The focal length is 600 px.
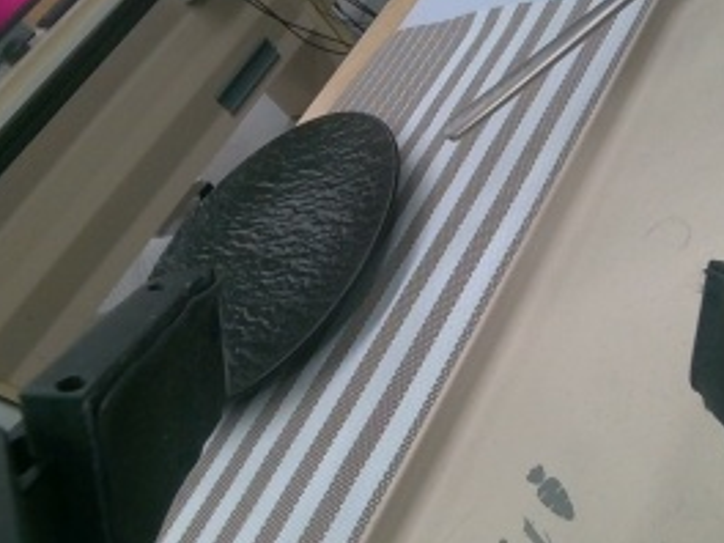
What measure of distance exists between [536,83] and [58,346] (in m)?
1.291

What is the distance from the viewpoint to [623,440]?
172 millimetres

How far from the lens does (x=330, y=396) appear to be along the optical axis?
0.878 feet

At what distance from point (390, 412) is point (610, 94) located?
0.535ft

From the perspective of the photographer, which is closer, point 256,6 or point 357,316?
point 357,316

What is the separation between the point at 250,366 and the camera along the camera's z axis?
0.291 meters

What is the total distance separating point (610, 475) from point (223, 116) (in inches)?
56.26

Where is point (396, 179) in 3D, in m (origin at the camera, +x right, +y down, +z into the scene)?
(0.017, -0.045, 0.293)

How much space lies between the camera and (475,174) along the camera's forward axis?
294mm

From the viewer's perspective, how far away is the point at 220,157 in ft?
6.505

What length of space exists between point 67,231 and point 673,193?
1.315 metres

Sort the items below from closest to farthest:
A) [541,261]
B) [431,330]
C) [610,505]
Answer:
[610,505] → [541,261] → [431,330]

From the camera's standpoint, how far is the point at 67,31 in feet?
3.742

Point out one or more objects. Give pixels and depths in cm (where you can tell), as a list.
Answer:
- striped placemat [393,399]: 24.3 cm
- held utensil [585,26]
- plate [286,239]: 35.5 cm

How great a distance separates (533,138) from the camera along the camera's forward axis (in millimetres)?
282

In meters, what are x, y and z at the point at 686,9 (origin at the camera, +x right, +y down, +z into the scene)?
(0.150, -0.121, 0.261)

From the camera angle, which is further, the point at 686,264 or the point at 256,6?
the point at 256,6

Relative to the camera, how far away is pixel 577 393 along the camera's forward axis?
190 millimetres
